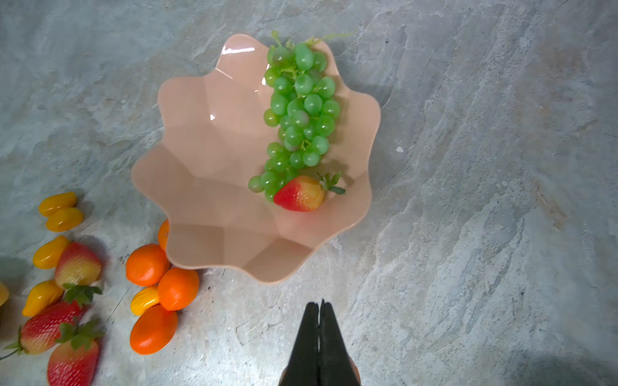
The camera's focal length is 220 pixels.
Is the point at [145, 193] more distant from the camera than 4 in?
yes
What distance is there between the point at [464, 155] and the point at [570, 307]? (in inches)
6.9 in
Which is at a greater distance from the camera, the point at [464, 155] or the point at [61, 29]?
the point at [61, 29]
Determine the distance from the point at [455, 261] to the point at [61, 29]. (in inches)
27.1 in
Now find how far the point at [305, 188] is from the point at [145, 193]. (in inches)
6.4 in
What's the distance to the point at [455, 261] from the camera position? (in inches)
9.4 in
does the point at [570, 307] exceed 3 in in distance from the camera
yes
How far off is the point at [193, 264] from whoever took this picture? (in inches)
7.8 in
